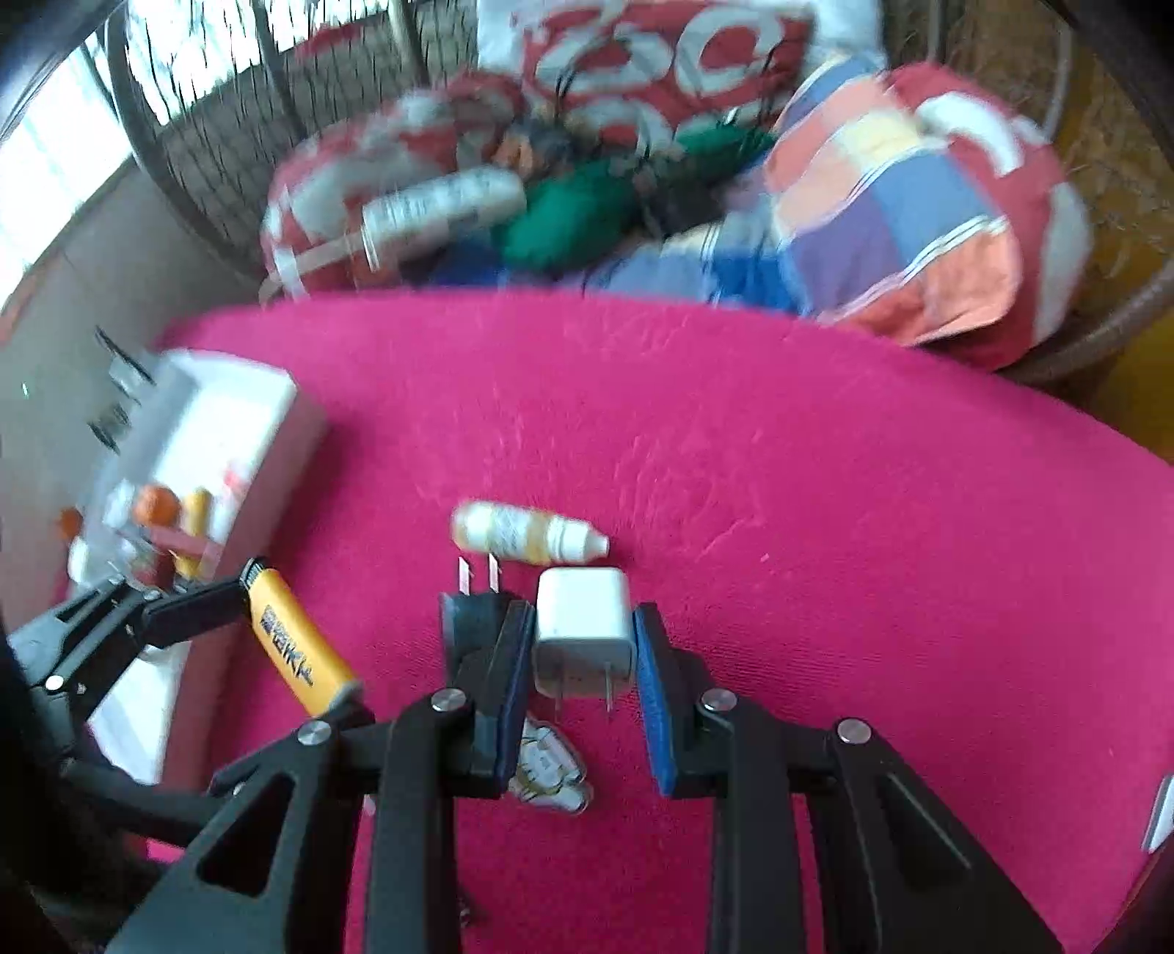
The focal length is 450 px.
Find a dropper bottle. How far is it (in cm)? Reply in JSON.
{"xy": [525, 533], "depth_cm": 16.6}
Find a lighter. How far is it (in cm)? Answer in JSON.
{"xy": [294, 643], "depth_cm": 11.2}
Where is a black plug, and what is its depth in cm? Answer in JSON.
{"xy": [470, 624], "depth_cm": 15.1}
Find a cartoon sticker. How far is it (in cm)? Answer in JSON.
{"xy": [547, 771], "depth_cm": 13.2}
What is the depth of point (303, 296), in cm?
30.5
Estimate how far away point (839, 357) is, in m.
0.188
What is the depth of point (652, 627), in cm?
10.1
